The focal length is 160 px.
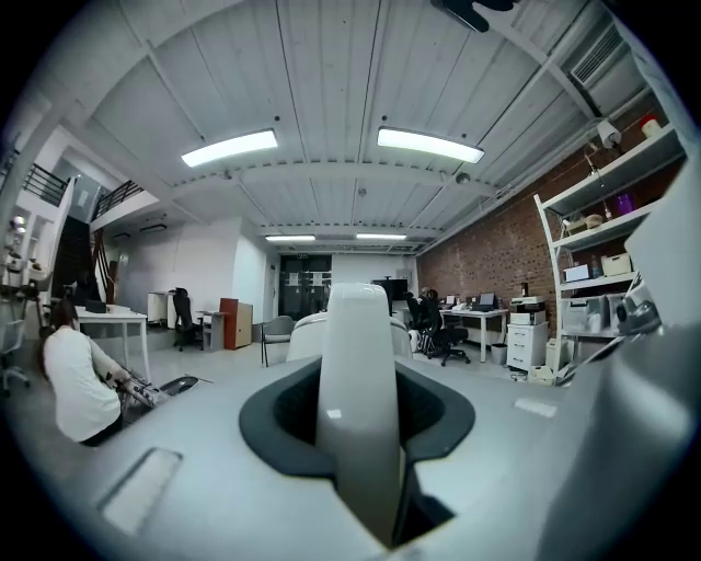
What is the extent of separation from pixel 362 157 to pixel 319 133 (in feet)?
2.071

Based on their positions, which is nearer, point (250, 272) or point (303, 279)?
point (250, 272)

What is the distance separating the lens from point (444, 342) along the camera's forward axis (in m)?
2.245

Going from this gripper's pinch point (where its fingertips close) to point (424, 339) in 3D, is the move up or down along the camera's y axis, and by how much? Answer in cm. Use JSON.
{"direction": "down", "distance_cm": 100.3}

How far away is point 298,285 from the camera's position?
464.2 cm

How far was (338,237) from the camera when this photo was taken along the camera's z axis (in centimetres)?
435.3

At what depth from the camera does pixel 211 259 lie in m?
2.806

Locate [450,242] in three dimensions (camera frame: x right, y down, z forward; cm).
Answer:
(237.2, -85.6, 360.0)

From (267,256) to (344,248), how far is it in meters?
2.158

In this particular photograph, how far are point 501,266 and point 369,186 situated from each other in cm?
255.3

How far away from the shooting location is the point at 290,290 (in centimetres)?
459.8

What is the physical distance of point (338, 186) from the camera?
2501 millimetres

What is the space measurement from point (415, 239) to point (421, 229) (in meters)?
0.486

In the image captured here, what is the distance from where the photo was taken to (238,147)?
1.158m

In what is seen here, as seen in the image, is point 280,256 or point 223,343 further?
point 280,256

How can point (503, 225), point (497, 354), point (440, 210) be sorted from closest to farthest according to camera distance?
point (497, 354) < point (503, 225) < point (440, 210)

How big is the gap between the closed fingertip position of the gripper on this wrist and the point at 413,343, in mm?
3059

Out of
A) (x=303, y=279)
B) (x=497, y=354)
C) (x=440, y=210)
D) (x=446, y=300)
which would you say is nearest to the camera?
(x=497, y=354)

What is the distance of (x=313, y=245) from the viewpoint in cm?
467.4

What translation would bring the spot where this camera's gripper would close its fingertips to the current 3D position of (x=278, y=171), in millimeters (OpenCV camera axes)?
(-1005, -1507, 1805)

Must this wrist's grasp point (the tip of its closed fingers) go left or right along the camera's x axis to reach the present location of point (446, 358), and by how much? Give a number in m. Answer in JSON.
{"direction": "right", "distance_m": 1.367}

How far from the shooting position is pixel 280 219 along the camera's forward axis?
3.463m

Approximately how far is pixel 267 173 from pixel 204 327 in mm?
2747

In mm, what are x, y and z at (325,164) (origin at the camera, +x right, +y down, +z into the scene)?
(-352, -1521, 1952)

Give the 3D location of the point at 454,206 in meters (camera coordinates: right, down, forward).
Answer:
(2.040, -1.438, 2.862)

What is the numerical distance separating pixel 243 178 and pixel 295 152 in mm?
840

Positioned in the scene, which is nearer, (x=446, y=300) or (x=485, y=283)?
(x=485, y=283)
